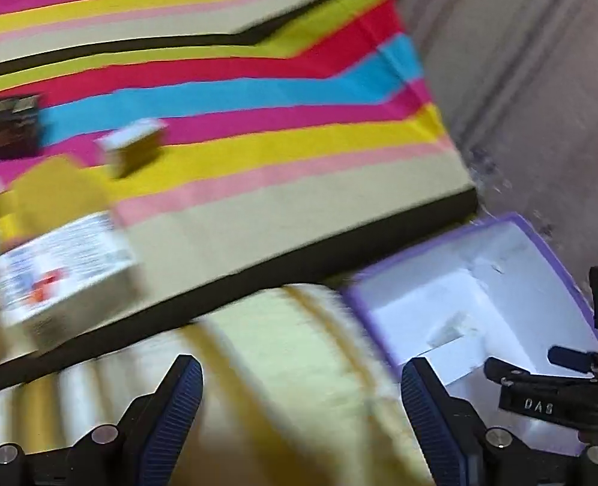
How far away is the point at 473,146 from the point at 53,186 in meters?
1.093

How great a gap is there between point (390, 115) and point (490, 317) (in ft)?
0.990

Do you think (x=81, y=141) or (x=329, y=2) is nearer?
(x=81, y=141)

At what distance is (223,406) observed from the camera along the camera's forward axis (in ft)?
0.444

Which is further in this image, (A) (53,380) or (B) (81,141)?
(B) (81,141)

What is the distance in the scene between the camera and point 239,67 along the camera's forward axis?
0.424m

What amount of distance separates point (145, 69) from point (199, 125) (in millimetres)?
129

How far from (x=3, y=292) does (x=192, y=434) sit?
0.361 feet

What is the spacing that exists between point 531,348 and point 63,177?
1.784ft

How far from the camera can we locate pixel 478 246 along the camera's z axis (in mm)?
433

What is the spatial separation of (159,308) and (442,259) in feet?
0.964

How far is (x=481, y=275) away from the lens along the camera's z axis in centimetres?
47.0

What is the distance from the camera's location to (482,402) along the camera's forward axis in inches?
13.78

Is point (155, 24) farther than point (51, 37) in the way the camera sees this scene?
Yes

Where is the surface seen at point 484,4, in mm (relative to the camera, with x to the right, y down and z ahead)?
(438, -576, 671)

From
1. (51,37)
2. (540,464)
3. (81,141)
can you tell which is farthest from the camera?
(51,37)

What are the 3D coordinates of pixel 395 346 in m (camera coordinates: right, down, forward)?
(0.101, 0.106, 0.365)

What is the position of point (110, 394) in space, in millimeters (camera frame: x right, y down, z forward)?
(-79, 62, 130)

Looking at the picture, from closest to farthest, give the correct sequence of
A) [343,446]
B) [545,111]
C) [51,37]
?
[343,446], [51,37], [545,111]

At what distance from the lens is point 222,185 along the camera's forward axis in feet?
0.909

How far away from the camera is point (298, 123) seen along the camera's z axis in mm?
373

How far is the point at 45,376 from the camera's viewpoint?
13.9 cm

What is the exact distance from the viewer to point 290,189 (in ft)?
0.983
